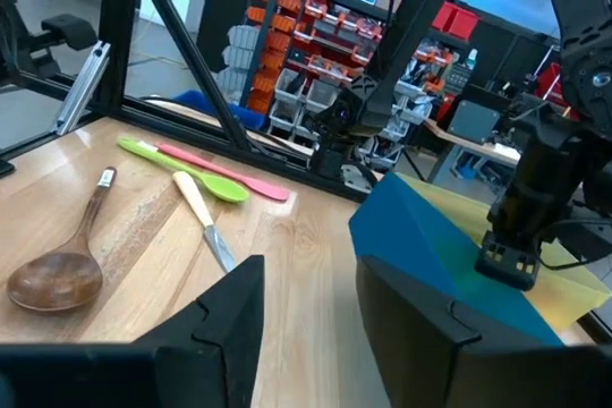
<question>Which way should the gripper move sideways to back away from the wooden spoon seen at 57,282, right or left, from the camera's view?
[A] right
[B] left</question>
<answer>[A] right</answer>
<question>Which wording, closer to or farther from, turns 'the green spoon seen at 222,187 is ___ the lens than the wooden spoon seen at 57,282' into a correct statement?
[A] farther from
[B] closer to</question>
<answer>[A] farther from</answer>
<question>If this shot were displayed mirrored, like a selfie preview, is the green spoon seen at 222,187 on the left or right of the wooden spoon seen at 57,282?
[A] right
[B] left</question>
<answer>[B] left</answer>
